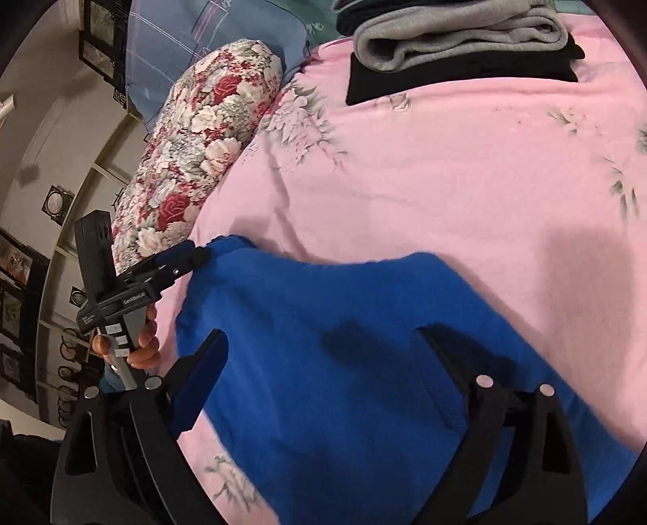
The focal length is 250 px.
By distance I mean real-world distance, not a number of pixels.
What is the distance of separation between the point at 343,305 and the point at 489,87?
0.23m

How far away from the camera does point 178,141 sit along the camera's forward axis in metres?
0.42

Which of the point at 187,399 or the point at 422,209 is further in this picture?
the point at 422,209

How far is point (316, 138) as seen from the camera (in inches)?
11.32

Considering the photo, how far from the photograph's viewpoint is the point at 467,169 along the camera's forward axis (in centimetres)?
15.2

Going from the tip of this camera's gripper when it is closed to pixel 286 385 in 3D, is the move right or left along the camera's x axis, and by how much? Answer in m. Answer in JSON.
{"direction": "left", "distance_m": 0.023}

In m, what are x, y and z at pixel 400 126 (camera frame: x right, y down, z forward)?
(0.078, -0.134, 0.207)

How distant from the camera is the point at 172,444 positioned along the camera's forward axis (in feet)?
0.14

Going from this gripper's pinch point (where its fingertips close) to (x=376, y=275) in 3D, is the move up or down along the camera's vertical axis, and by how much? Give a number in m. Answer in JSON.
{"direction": "up", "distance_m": 0.030}

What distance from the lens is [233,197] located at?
390mm

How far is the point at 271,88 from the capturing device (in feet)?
1.45

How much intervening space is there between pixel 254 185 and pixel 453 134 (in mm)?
280

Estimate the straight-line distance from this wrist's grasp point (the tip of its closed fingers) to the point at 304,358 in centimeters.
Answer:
3.2

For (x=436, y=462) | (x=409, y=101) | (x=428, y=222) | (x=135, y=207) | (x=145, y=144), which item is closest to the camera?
(x=436, y=462)

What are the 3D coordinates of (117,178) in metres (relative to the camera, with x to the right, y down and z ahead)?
(-1.828, -0.768, 1.587)

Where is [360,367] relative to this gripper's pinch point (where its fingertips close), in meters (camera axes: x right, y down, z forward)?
(0.021, 0.022, 0.001)

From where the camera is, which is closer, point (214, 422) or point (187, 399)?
point (187, 399)

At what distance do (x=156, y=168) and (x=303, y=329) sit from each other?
0.53m

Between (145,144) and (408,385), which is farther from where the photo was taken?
(145,144)

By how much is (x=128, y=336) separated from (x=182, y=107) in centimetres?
54.3

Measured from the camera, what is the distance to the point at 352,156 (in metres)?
0.23

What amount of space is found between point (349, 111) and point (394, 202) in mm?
158

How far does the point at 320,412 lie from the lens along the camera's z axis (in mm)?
130

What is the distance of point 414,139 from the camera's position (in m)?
0.19

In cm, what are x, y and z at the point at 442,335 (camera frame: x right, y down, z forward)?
(6.2, 3.6, 11.2)

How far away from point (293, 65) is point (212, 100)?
18.7 centimetres

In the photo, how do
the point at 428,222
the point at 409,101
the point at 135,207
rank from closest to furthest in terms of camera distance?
the point at 428,222, the point at 409,101, the point at 135,207
